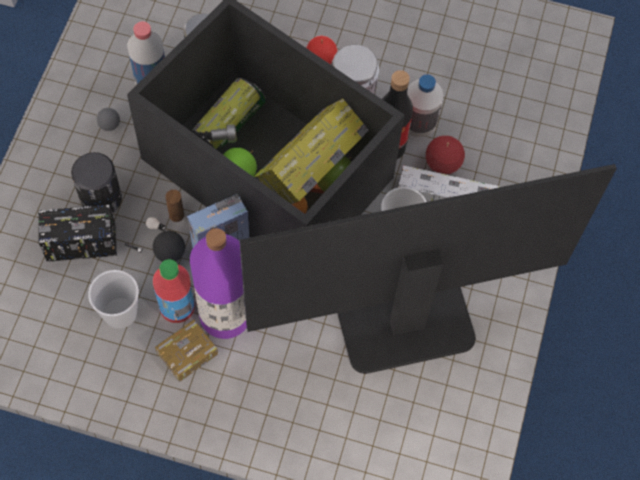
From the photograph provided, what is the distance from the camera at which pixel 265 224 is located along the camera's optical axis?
79.04 inches

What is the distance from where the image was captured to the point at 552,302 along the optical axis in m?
2.988

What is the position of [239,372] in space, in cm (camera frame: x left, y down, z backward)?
(13.5, 22.2, -201.2)

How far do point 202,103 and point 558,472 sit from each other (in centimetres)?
125.6

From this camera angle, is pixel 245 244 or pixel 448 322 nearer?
pixel 245 244

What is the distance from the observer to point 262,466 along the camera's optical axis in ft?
6.381

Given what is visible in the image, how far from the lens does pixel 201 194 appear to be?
2.107 m

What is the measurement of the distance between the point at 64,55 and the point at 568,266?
55.55 inches

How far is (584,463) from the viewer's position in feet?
9.239

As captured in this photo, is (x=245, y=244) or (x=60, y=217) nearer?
(x=245, y=244)

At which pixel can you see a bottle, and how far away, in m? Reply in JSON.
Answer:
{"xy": [219, 284], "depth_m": 1.825}

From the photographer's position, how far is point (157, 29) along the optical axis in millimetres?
2301

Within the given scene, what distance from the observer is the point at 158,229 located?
6.957 ft

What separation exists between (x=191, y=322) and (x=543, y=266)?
23.43 inches

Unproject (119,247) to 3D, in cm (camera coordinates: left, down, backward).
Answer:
(35.2, 1.3, -210.4)

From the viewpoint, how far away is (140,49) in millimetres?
2125

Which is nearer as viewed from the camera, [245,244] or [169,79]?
[245,244]

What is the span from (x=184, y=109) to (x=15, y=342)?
51.2 centimetres
